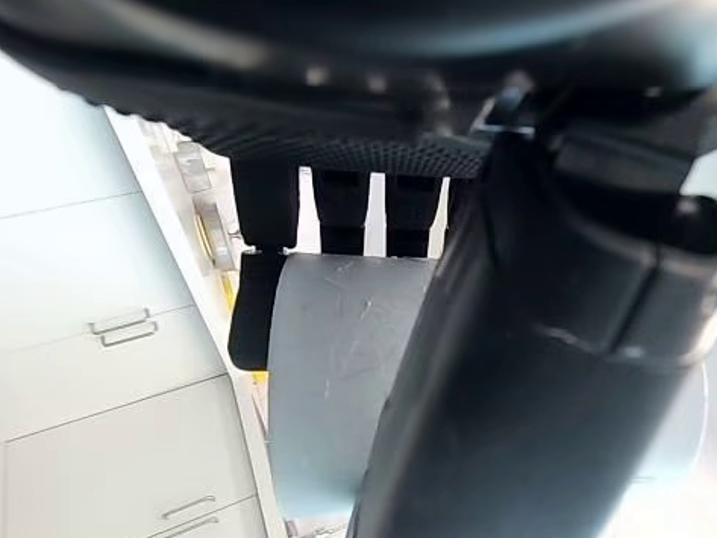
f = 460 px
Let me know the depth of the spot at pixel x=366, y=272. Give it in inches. The spot at pixel x=366, y=272 sits about 4.5 in away.
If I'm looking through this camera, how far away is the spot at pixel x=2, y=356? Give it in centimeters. About 123.5 cm.
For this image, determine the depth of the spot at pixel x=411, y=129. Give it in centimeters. Maybe 5.4 cm.
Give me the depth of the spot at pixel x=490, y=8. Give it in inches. Its depth is about 1.7 in.
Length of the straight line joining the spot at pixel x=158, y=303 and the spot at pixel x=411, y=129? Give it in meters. 1.323 m or so.
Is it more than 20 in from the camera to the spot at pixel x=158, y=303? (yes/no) Yes
